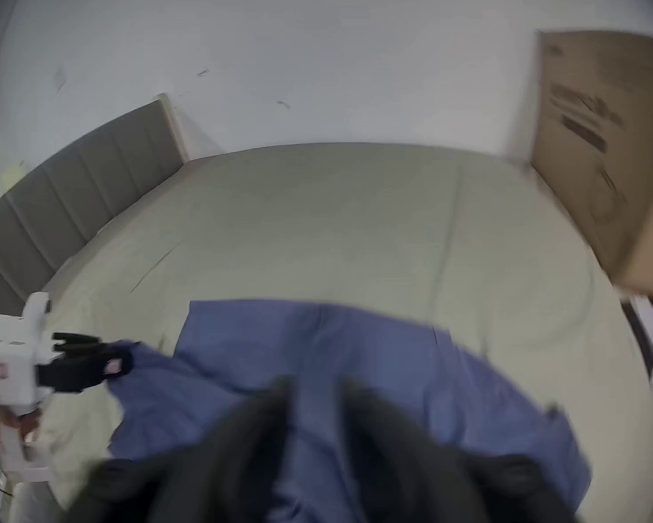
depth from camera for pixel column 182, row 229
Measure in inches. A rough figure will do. Approx. 21 in.
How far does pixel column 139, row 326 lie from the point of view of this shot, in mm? Approx. 321 mm.
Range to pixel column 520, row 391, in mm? Approx. 199 mm.
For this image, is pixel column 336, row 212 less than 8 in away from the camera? Nope.
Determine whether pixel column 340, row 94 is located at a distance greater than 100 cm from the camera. Nope.
